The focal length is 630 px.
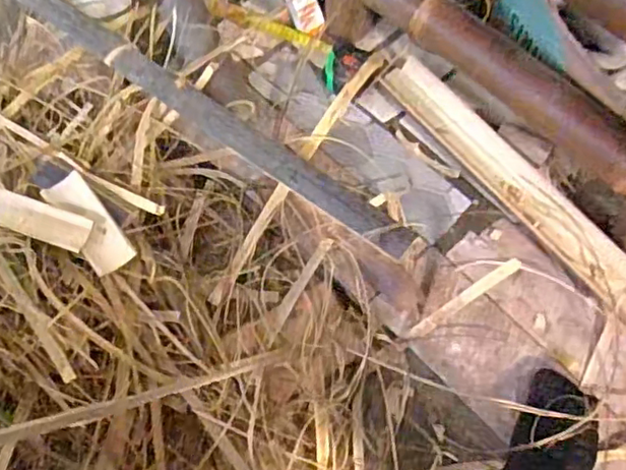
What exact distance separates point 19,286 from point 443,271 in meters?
0.553

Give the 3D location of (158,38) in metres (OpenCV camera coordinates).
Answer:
(-0.234, -0.297, 0.948)

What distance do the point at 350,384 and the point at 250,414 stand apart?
139mm

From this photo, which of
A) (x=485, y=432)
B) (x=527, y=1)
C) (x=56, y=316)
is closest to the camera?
(x=56, y=316)

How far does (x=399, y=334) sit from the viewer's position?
2.759ft

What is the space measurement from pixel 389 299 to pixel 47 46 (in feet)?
2.082

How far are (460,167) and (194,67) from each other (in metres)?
0.410

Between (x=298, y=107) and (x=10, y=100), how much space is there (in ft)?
1.374

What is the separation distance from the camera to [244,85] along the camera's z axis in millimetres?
978

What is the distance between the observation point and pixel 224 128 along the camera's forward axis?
0.931 meters

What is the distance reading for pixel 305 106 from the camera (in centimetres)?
95.8

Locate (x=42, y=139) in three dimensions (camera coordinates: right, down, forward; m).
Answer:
(-0.374, -0.131, 0.857)

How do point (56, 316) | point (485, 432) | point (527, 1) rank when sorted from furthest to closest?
point (527, 1)
point (485, 432)
point (56, 316)

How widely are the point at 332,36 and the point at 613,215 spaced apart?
1.547 feet

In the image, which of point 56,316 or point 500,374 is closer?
point 56,316

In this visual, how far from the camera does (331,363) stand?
825 mm

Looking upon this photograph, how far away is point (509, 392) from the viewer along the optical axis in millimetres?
826

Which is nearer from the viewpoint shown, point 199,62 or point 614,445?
point 614,445

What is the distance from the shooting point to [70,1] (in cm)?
101.3

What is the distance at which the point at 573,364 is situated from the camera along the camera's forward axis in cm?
83.7

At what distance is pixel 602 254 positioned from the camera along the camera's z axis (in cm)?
85.7

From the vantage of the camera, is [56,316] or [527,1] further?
[527,1]

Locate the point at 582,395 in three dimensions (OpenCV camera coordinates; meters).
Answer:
(0.326, 0.194, 0.786)
